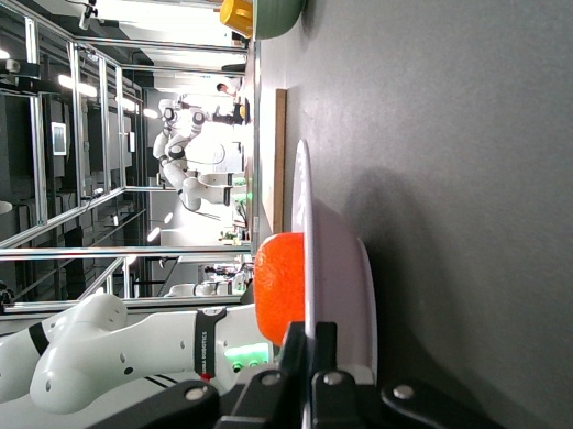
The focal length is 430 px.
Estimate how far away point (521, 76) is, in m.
0.118
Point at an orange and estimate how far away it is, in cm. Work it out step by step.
Location: (279, 283)
Opposite edges: (278, 233), (278, 345)
Size in pixels = 345 - 233 = 112 px
True size: about 6.0 cm
Distance = focal length * true size / size in pixels = 430 * 6.0 / 112 = 23.0 cm
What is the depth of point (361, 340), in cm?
17.1
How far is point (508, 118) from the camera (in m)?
0.123
